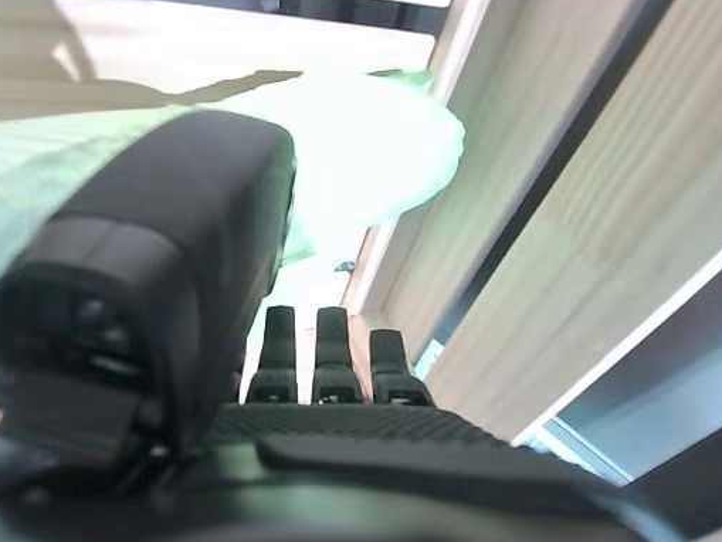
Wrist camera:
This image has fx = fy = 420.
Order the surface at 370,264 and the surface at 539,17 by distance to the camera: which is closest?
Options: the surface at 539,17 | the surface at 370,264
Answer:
the surface at 539,17
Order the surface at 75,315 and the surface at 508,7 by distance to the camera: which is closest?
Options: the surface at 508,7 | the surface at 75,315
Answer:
the surface at 75,315
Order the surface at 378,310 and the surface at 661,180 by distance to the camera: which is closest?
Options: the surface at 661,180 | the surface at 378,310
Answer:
the surface at 661,180
